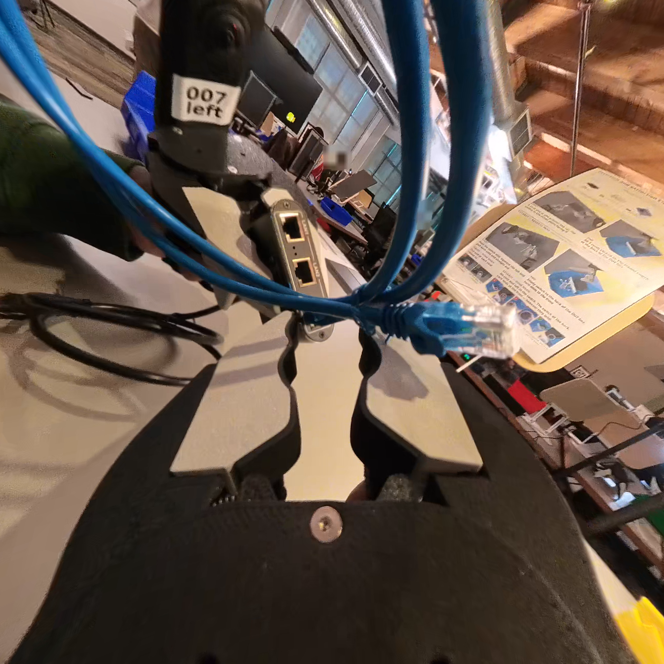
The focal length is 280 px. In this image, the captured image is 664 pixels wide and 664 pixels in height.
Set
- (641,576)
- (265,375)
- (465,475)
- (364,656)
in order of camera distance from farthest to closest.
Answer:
(641,576), (265,375), (465,475), (364,656)

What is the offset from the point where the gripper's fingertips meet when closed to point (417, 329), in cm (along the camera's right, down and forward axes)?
(2.6, 0.8, -6.3)

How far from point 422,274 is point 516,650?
7.1cm

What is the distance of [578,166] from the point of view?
14.178 feet

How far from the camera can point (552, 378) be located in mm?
2212

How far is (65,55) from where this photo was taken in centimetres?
313.3

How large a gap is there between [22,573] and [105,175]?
0.17 metres

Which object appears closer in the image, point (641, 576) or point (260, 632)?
point (260, 632)

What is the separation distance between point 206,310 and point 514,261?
593 millimetres

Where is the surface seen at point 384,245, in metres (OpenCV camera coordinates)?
(0.784, -1.283, 4.141)

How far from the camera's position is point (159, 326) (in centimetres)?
24.0

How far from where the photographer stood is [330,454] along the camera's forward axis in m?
0.27

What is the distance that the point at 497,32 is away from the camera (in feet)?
8.55

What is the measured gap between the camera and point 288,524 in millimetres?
50

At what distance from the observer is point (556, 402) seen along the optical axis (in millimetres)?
1529

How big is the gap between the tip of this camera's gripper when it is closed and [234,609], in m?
0.12

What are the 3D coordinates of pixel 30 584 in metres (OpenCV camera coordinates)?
(-0.127, 0.106, 0.117)

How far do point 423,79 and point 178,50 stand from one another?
0.17 meters

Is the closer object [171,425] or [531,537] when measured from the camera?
[531,537]

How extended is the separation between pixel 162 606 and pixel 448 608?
0.04m

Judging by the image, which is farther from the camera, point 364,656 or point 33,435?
point 33,435

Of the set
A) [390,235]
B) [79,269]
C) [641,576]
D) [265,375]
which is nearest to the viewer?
[265,375]

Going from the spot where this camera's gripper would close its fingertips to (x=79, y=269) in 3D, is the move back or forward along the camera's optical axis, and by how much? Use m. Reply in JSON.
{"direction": "forward", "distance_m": 0.096}

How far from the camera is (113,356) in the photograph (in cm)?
20.8

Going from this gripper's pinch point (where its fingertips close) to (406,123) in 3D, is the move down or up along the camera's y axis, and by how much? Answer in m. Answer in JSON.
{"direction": "up", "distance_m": 0.034}

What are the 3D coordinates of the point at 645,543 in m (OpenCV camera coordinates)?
(1.313, 0.883, 1.165)
